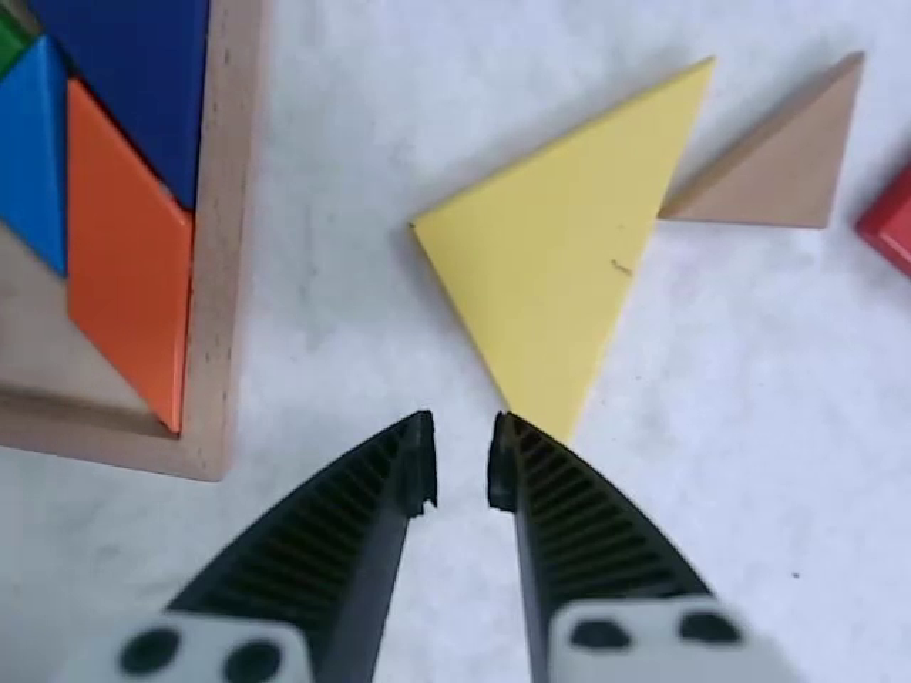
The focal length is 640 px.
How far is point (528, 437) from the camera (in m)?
0.12
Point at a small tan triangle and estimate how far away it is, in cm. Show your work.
Location: (782, 162)
Edges: (754, 126), (829, 216)
Size in pixels = √((829 - 754)² + (216 - 126)²) = 117 px
True size ≈ 2.3 cm
Distance from the camera = focal length · true size / size in pixels = 640 · 2.3 / 117 = 12.6 cm
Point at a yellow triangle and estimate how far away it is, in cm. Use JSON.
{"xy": [562, 278], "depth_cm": 13.5}
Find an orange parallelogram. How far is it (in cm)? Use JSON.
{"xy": [121, 272], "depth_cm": 14.0}
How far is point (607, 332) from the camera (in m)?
0.14
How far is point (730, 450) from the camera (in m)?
0.15
